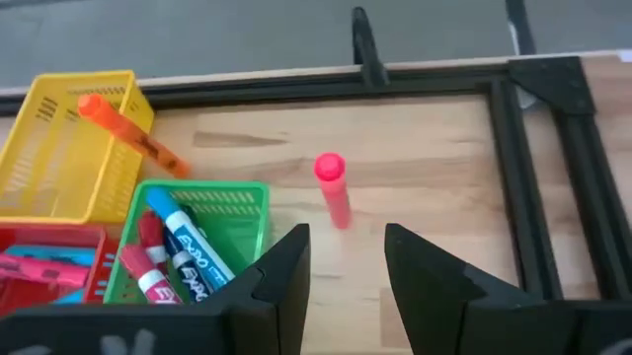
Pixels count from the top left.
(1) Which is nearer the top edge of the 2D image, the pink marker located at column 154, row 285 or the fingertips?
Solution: The fingertips are closer to the top edge than the pink marker located at column 154, row 285.
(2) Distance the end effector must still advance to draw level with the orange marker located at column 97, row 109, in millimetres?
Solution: 125mm ahead.
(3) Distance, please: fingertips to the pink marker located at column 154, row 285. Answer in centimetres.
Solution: The gap is 18.2cm.
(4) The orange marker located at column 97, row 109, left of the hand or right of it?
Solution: The orange marker located at column 97, row 109? left.
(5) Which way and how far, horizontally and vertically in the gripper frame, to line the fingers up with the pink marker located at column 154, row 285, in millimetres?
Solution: The gripper should go 127mm to the left and 95mm down.
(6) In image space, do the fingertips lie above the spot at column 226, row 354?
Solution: Yes.
